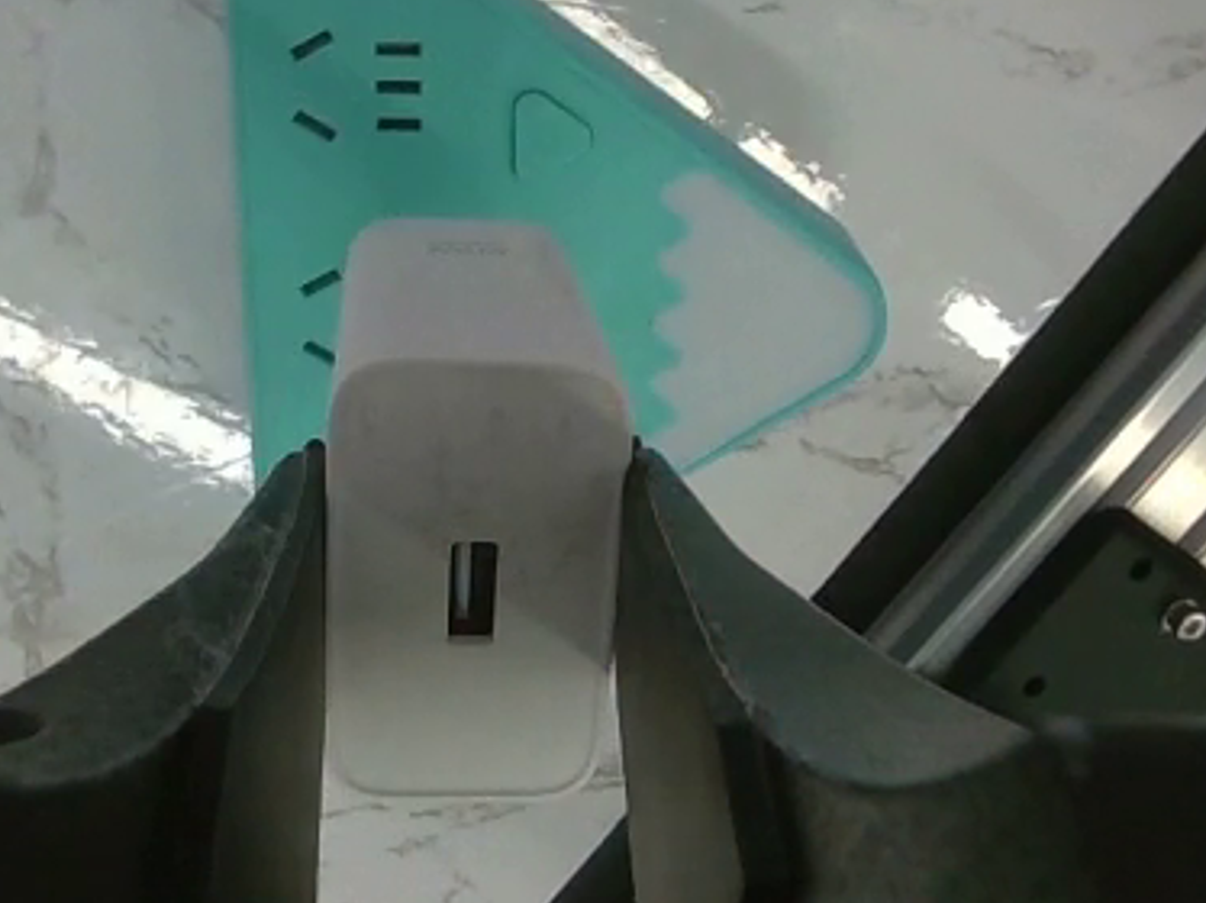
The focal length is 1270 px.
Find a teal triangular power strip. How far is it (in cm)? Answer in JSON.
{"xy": [436, 79], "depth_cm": 21.0}
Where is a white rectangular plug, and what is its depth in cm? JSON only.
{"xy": [469, 337], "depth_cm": 13.6}
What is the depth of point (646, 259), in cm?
22.1
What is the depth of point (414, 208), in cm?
21.8
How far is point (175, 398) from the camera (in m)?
0.260
